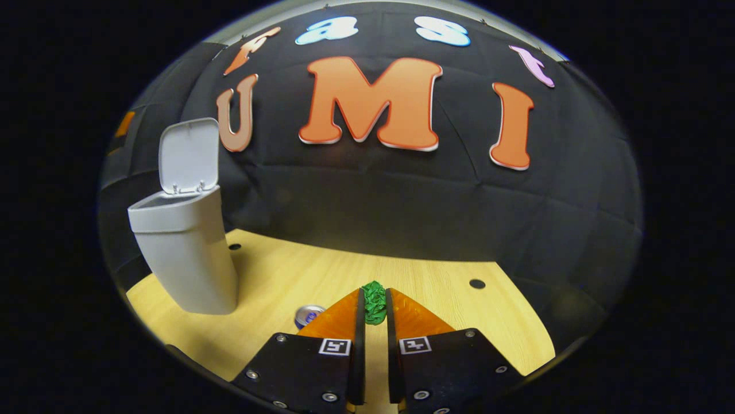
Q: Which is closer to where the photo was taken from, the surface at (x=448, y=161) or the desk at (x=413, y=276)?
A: surface at (x=448, y=161)
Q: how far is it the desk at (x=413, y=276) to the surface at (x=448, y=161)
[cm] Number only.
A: 35.3
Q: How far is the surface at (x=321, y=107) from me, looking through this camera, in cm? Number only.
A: 39.3
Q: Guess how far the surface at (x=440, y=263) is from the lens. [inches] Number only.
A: 20.8
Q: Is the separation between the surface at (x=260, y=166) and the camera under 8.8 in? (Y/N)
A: N
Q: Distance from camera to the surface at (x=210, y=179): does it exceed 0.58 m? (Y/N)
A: N
